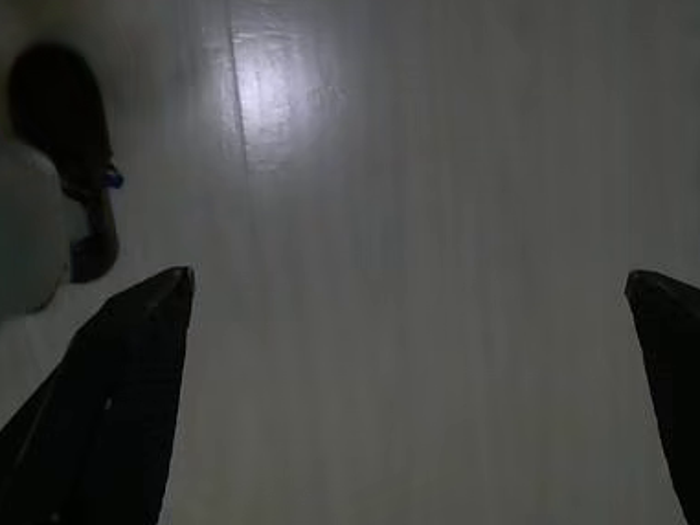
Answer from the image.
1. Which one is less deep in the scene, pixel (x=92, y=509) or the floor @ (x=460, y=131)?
Pixel (x=92, y=509)
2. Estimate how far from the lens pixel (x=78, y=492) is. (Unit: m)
0.072 m
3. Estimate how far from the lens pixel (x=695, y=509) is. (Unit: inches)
3.8 in
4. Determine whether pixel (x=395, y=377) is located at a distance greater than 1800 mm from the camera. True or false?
False
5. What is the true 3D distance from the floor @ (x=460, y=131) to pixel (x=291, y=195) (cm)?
16.1 cm
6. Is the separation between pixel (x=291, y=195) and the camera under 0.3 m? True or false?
False
